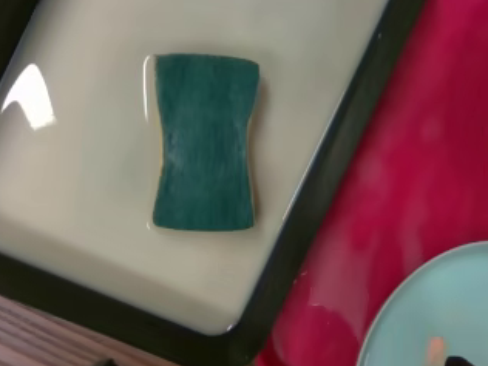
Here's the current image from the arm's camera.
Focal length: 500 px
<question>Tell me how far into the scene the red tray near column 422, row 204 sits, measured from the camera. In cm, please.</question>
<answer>around 31.1 centimeters</answer>
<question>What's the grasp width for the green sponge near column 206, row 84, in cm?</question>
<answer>around 4.3 centimeters</answer>
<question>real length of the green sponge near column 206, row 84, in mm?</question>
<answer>around 87 millimeters</answer>
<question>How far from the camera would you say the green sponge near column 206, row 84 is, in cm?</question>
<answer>around 25.2 centimeters</answer>
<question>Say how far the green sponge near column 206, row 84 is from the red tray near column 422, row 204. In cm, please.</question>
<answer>around 15.1 centimeters</answer>
